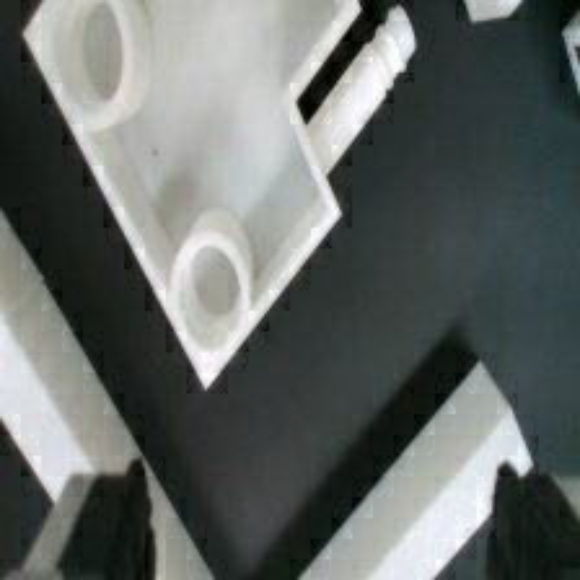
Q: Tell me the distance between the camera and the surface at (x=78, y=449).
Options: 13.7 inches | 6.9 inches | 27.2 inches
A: 6.9 inches
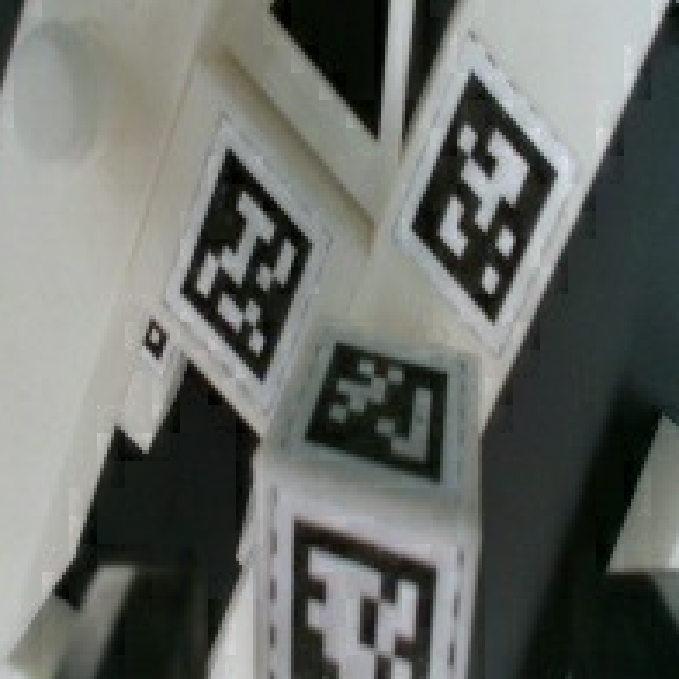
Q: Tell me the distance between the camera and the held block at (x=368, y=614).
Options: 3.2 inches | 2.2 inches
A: 3.2 inches
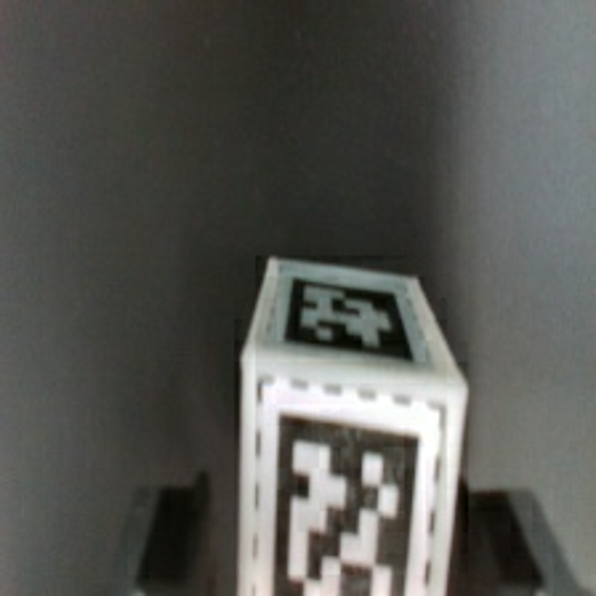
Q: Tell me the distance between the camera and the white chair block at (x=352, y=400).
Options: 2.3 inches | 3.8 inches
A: 2.3 inches
